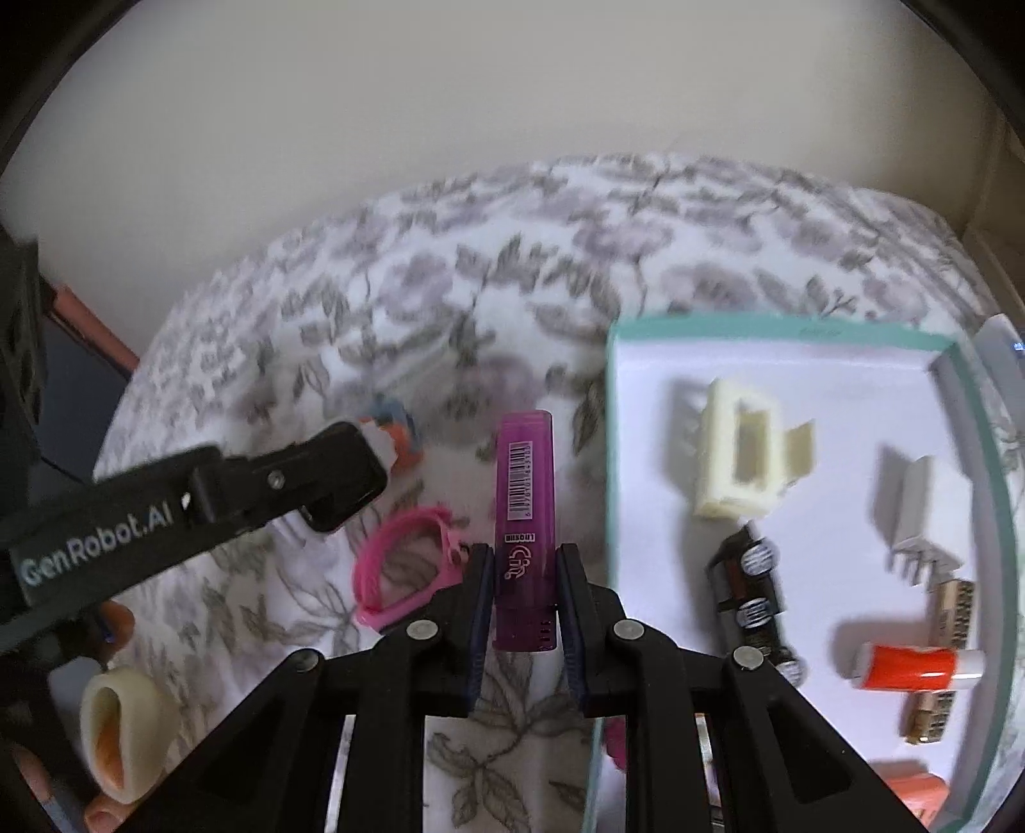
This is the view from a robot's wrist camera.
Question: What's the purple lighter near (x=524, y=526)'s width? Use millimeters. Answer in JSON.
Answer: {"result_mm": 19}

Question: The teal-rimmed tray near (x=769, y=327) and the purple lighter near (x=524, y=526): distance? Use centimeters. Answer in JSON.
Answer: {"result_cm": 15.3}

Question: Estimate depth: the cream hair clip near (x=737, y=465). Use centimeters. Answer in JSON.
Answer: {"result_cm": 13.7}

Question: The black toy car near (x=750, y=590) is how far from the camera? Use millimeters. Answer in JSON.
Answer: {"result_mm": 113}

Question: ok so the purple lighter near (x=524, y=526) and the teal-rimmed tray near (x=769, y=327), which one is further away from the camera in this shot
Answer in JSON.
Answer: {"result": "teal-rimmed tray"}

